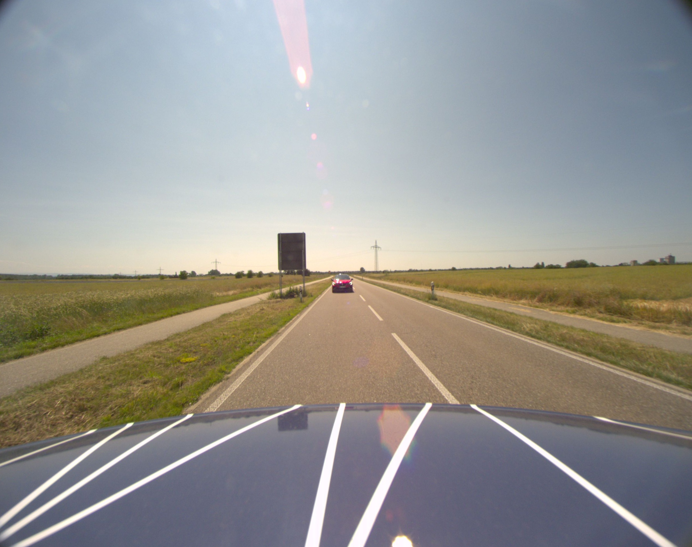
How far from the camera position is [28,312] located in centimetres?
911

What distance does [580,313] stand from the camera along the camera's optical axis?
11875 millimetres

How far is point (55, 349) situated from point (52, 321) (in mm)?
2954

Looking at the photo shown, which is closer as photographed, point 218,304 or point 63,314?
point 63,314

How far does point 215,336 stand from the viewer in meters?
7.50

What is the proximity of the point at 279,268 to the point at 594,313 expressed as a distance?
62.5 ft

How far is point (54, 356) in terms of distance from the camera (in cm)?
674

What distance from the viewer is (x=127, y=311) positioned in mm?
11985

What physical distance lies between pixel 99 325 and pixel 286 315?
753 cm

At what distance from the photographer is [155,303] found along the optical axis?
1432 centimetres

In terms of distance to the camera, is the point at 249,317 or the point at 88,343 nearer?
the point at 88,343

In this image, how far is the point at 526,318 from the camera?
440 inches

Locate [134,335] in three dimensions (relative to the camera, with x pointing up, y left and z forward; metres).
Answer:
(-2.22, 7.60, 9.03)

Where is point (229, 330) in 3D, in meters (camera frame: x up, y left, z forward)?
(-1.88, 3.84, 8.32)

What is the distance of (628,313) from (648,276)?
99.7 feet

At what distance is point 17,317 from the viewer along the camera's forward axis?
8.08m

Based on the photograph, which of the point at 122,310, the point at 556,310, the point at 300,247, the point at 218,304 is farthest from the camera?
the point at 300,247

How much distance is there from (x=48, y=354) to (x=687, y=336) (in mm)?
18646

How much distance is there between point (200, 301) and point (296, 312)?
1095 centimetres

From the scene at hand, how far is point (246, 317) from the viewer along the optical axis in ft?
36.4

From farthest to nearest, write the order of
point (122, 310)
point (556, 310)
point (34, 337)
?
point (556, 310) → point (122, 310) → point (34, 337)

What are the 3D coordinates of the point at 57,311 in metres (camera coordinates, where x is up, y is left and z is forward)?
(-1.42, 10.97, 9.52)

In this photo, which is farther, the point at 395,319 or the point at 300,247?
the point at 300,247
